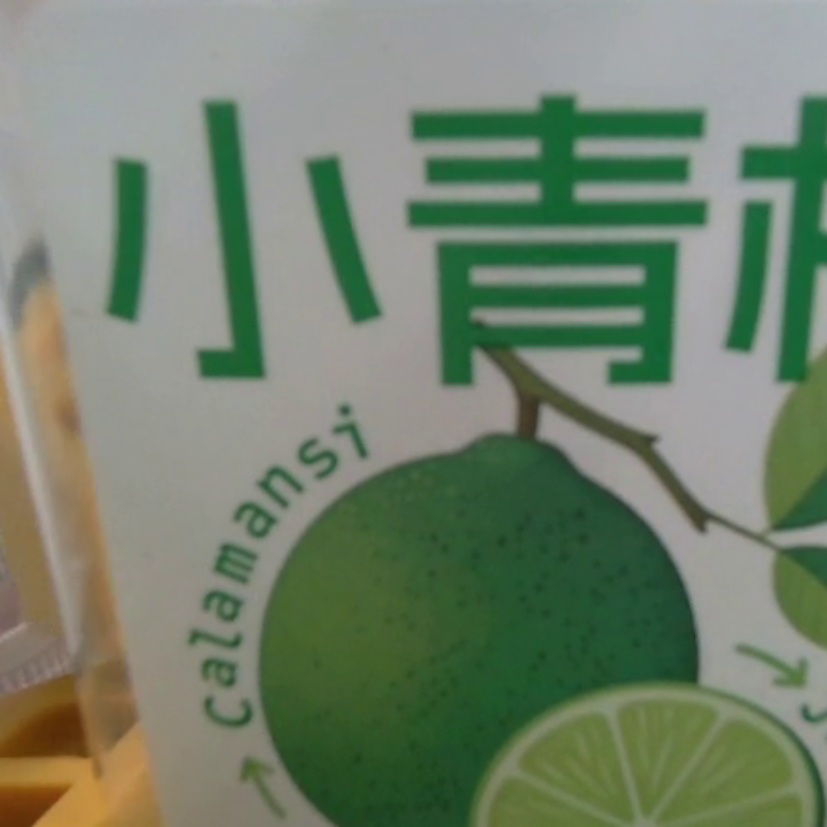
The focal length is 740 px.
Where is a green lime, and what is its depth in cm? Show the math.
Pixel: (634, 758)
Endpoints: (499, 758), (809, 758)
Apparent span = 809 - 499 = 310 px
True span ≈ 2.1 cm
Distance from the camera = focal length × true span / apparent span = 740 × 2.1 / 310 = 5.0 cm
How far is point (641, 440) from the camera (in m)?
0.042
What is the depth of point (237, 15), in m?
0.038
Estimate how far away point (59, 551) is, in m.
0.050
